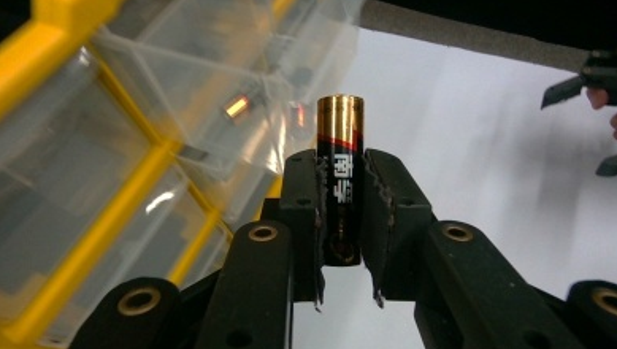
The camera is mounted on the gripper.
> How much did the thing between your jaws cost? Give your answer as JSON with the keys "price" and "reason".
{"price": null, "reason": "I can't tell what it cost from a photo."}
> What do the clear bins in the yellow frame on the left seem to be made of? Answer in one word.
Plastic
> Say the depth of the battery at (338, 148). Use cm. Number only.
8.9
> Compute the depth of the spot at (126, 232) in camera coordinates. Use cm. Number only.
20.0
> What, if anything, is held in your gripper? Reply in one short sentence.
I'm holding a black and gold battery.
